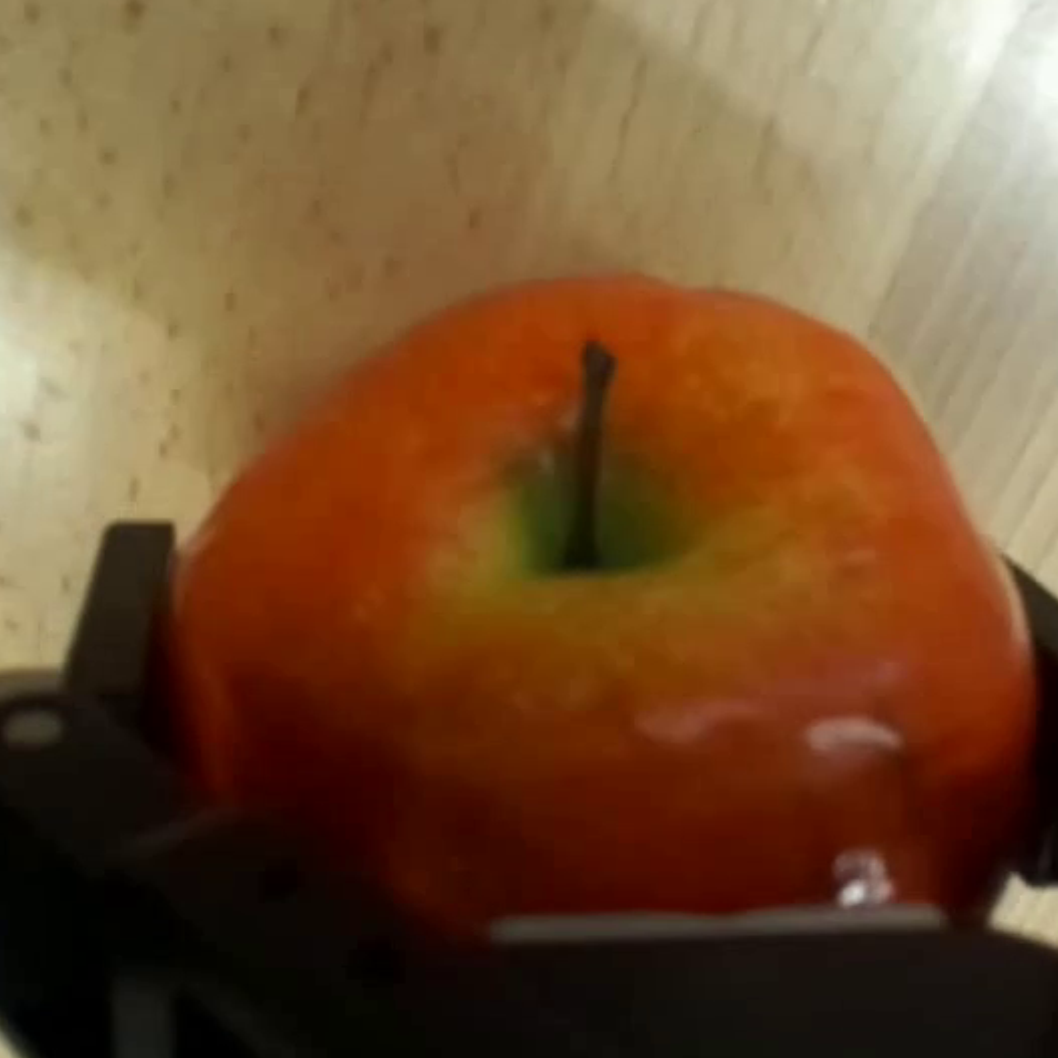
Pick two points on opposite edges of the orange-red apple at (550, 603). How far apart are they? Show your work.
Physical span: about 7.2 cm
Endpoints: (173, 614), (1011, 590)
Span in pixels = sqrt((1011 - 173)^2 + (614 - 590)^2) = 838 px
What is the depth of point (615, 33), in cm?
16.4
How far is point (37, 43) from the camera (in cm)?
16.2
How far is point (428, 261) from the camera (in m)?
0.176
